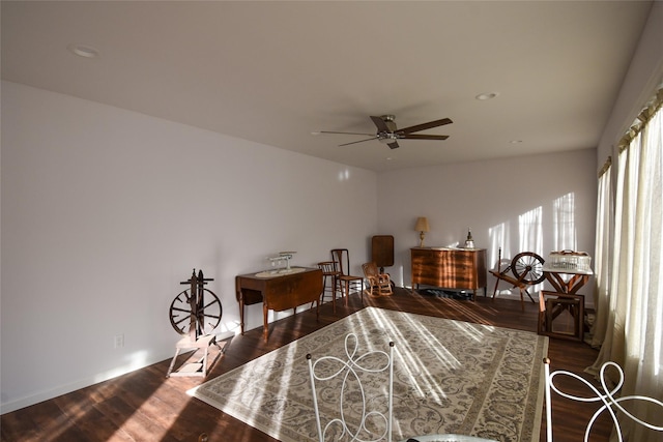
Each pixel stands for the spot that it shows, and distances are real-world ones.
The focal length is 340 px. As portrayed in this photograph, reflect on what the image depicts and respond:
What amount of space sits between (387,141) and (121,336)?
11.4 ft

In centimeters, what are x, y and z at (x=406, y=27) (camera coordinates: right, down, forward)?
(43, -111, 192)

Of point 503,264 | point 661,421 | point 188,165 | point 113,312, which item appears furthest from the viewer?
point 503,264

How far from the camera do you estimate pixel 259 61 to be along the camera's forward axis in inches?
90.6

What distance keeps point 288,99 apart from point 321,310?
3.33m

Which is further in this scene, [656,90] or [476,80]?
[476,80]

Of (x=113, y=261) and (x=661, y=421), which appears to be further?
(x=113, y=261)

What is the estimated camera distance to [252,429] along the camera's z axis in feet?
7.41

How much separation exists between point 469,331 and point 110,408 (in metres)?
3.64

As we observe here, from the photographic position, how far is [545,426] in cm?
221

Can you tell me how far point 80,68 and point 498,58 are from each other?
2916mm

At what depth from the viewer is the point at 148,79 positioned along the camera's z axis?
2.56m

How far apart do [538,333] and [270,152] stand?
160 inches

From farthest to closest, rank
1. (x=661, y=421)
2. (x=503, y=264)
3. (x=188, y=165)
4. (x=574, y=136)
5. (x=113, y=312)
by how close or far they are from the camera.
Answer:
(x=503, y=264), (x=574, y=136), (x=188, y=165), (x=113, y=312), (x=661, y=421)

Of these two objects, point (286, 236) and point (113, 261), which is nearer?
point (113, 261)

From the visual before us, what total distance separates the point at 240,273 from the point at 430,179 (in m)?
4.20

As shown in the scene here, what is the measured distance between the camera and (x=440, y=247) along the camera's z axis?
625cm

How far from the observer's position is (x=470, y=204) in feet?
20.6

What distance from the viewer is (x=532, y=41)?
6.86 ft

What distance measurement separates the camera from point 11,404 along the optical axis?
251cm

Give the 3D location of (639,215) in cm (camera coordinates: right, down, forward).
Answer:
(192, -3, 209)

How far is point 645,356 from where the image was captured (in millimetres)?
1826

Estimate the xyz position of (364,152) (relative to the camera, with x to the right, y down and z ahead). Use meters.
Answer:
(0.51, -1.07, 5.26)
